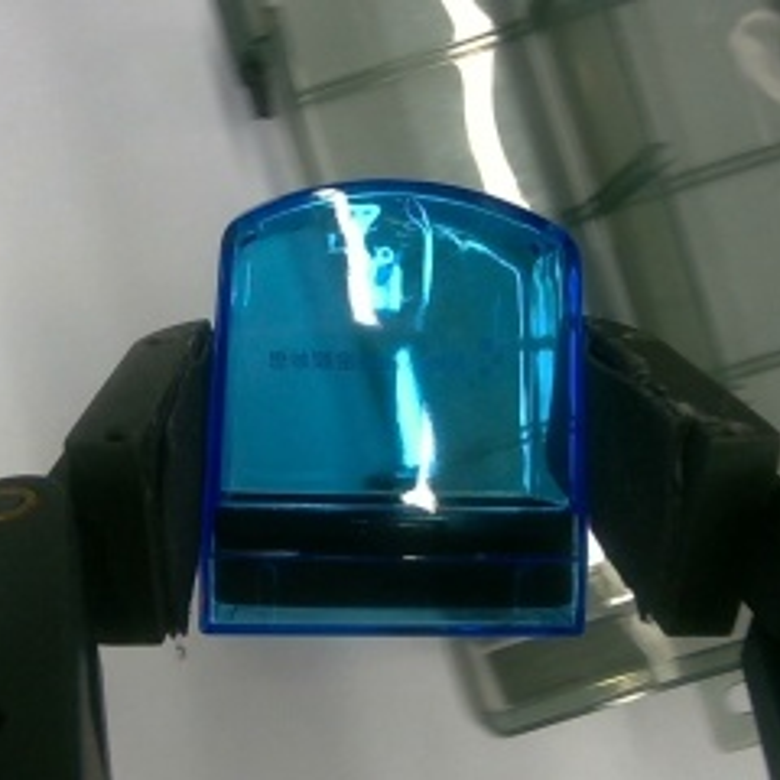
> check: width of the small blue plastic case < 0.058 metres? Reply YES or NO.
YES.
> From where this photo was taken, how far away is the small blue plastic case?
The small blue plastic case sits about 0.084 metres away.
